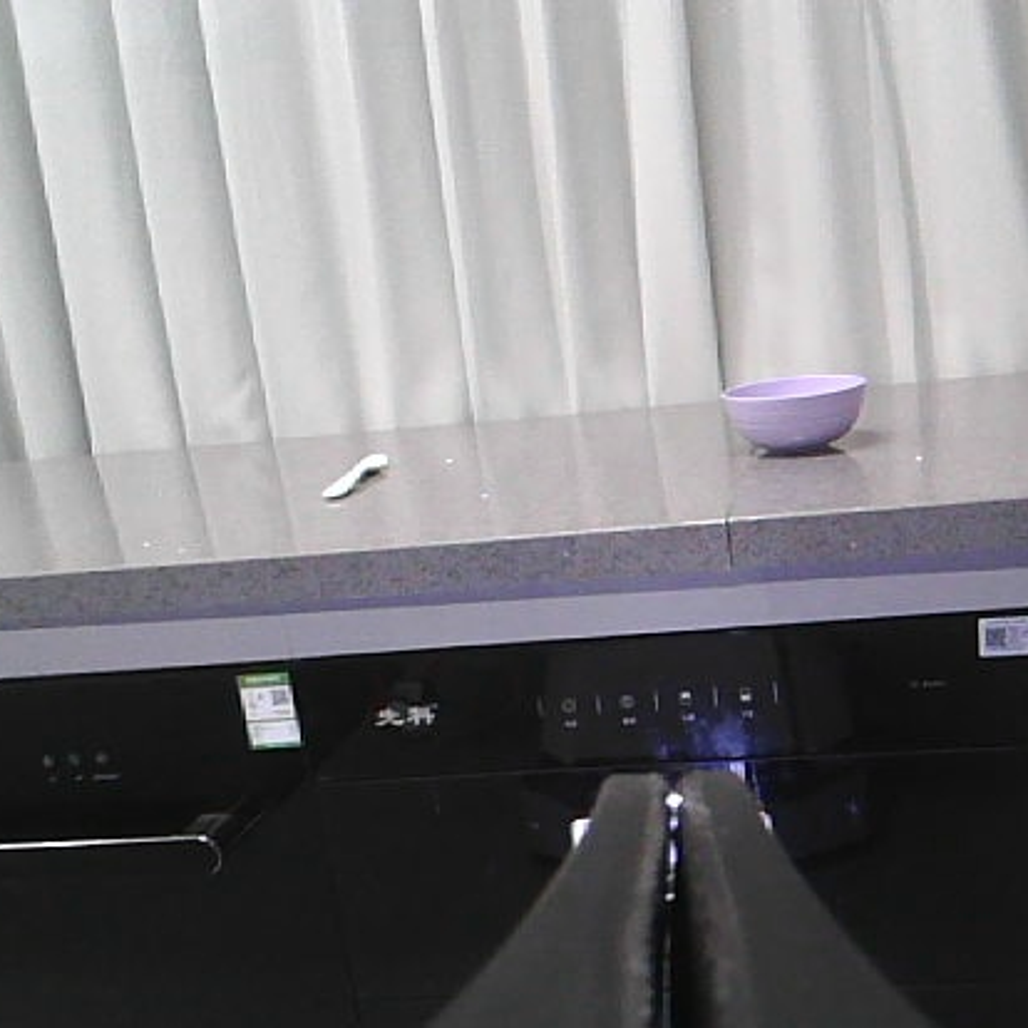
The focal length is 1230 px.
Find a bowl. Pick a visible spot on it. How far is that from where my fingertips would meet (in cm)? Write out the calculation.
Where the fingertips would meet: at (673, 864), depth: about 12.0 cm
Bowl: at (785, 415), depth: about 108.1 cm
Forward = object depth - fingertip depth = 108.1 - 12.0 = 96.1 cm
Right of the fingertips: about 10.0 cm
Down from the fingertips: about -15.4 cm
Straight-line distance = sqrt(forward^2 + right^2 + down^2) = sqrt(96.1^2 + 10.0^2 + (-15.4)^2) = 97.8 cm
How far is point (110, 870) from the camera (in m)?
1.059
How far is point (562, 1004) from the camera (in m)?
0.077
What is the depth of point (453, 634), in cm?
97.0
